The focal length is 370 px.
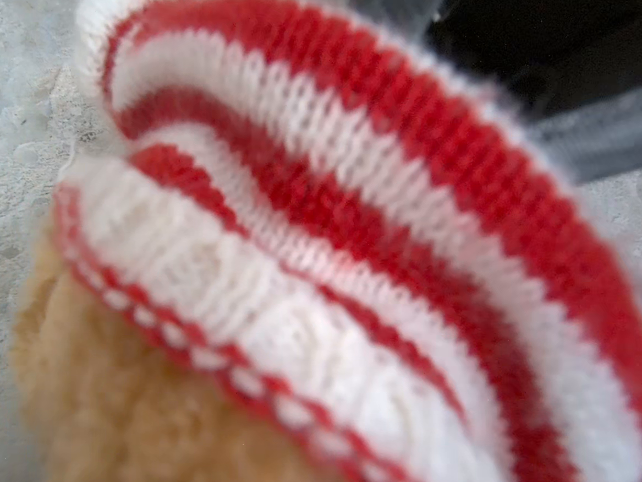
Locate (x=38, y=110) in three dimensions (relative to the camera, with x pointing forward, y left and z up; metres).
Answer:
(0.152, 0.131, 0.057)

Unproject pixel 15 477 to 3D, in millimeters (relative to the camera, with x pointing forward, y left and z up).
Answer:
(99, 100, -73)

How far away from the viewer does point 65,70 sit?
165 millimetres

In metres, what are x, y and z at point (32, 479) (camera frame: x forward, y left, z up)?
(0.101, 0.095, -0.074)

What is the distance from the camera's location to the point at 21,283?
0.122m

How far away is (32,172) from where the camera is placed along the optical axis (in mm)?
140

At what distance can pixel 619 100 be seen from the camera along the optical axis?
63 millimetres

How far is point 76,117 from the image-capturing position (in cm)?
15.7

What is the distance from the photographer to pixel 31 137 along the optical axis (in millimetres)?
146

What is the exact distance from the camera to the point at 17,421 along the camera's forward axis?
0.345 ft

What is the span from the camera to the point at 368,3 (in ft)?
0.181

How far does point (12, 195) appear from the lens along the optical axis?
0.438ft
